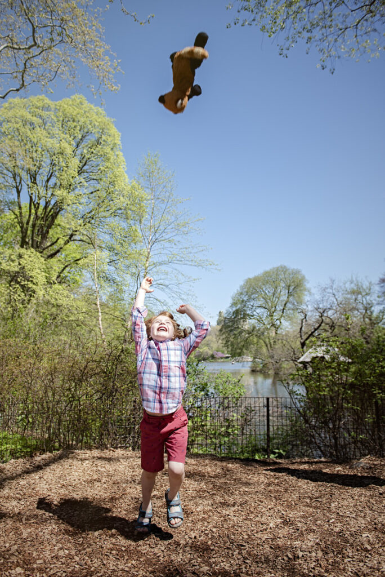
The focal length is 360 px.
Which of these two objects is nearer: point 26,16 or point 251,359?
point 26,16

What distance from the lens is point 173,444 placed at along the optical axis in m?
2.39

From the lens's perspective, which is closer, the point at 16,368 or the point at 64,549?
the point at 64,549

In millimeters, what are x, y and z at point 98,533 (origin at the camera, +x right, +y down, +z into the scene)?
(-667, 1745, 2574)

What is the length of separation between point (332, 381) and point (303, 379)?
0.46 m

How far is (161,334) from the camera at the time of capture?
2.54m

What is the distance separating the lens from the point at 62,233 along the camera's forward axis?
13969 millimetres

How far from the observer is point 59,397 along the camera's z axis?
5.20 metres

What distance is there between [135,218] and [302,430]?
8.18 metres

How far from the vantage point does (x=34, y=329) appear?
9164 mm

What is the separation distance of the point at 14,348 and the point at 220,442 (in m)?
3.59

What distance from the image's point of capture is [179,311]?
269 centimetres

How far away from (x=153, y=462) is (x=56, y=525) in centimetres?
100

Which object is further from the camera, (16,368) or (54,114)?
(54,114)

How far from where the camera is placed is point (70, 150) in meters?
12.2

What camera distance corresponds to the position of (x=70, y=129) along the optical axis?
42.5 ft

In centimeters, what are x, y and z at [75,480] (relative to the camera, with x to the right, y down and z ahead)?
(-124, 204, 385)

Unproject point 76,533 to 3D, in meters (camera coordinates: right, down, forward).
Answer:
(-0.83, 1.74, 2.58)

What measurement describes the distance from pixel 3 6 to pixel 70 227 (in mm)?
8660

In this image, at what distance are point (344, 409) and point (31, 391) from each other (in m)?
4.64

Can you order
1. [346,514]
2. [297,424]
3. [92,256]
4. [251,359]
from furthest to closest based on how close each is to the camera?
[251,359], [92,256], [297,424], [346,514]

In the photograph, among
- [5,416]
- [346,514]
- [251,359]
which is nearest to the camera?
[346,514]

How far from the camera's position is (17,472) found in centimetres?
410
